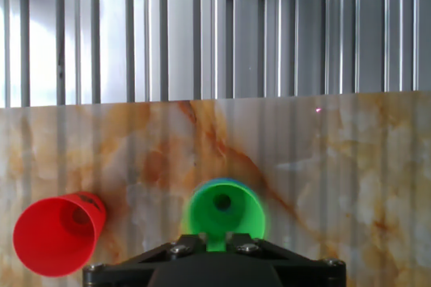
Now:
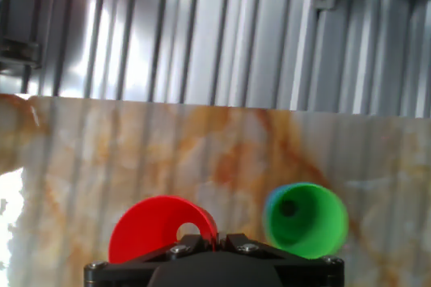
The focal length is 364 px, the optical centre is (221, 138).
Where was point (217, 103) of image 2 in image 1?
[136, 99]
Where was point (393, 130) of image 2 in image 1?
[318, 108]
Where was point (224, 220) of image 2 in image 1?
[160, 220]
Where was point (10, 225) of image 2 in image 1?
out of view
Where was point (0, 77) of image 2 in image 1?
out of view
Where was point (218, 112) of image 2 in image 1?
[138, 109]
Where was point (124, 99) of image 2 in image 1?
[32, 104]
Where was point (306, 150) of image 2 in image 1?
[234, 138]
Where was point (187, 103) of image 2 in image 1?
[103, 102]
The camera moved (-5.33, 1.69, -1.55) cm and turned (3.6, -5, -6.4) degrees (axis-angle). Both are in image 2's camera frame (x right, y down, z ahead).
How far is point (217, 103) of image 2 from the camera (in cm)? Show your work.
Match in image 1: (136, 99)
Lens distortion: small
With the camera's turn undone = (136, 99) rotated by (-3.6, 5, 6.4) degrees = (173, 115)
Disparity in x = 173 - 217 = -44 px
Pixels from centre = 173 - 221 = -48 px
Depth = (focal length * move right - pixels from centre * move ahead) / disparity = (364 * (-5.33) - (-48) * (-1.55)) / (-44) = (-1940.12 - 74.4) / (-44) = -2014.52 / (-44) = 45.8 cm
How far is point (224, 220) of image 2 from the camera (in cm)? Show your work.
Match in image 1: (160, 220)
Lens distortion: small
With the camera's turn undone = (160, 220) rotated by (-3.6, 5, 6.4) degrees = (181, 238)
Disparity in x = 181 - 224 = -43 px
Pixels from centre = 181 - 221 = -40 px
Depth = (focal length * move right - pixels from centre * move ahead) / disparity = (364 * (-5.33) - (-40) * (-1.55)) / (-43) = (-1940.12 - 62) / (-43) = -2002.12 / (-43) = 46.6 cm
